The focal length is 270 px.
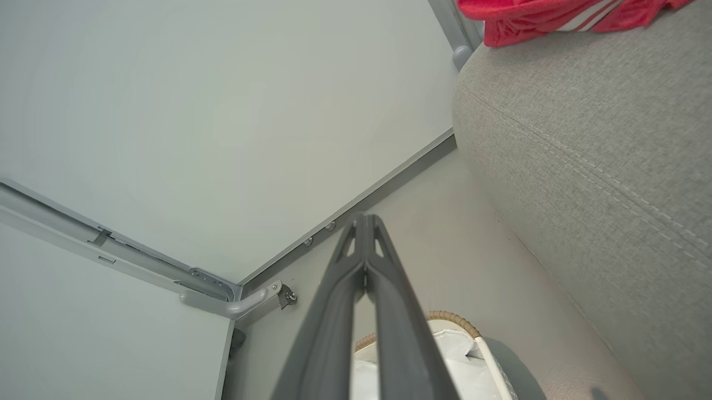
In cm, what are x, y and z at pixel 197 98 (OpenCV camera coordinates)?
(-31.9, -20.5, 53.3)

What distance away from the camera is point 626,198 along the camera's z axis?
170mm

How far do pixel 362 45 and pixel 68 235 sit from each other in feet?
2.640

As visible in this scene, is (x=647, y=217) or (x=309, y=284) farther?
(x=309, y=284)

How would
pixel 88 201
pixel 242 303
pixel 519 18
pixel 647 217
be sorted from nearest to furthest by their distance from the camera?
pixel 647 217 < pixel 519 18 < pixel 88 201 < pixel 242 303

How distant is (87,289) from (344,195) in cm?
61.8

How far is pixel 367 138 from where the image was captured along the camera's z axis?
0.633m

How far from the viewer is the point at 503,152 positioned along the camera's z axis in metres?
0.268

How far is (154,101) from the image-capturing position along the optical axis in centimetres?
52.3

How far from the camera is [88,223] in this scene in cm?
64.9

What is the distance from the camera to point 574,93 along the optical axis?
20.6 cm

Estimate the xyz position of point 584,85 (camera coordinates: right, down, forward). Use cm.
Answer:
(17.6, -8.9, 20.1)

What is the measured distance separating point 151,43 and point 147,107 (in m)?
0.125

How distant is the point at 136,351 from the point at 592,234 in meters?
0.805

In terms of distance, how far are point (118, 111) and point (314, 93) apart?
0.394 m

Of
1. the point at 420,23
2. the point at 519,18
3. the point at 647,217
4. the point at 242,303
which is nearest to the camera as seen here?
the point at 647,217

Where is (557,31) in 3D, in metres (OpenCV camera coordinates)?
(0.185, -0.156, 0.238)

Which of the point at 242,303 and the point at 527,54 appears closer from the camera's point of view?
the point at 527,54

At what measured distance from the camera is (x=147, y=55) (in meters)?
0.474

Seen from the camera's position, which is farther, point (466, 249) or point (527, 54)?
point (466, 249)

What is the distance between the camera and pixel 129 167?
1.942ft

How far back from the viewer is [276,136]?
1.985 feet

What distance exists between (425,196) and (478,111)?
0.432m
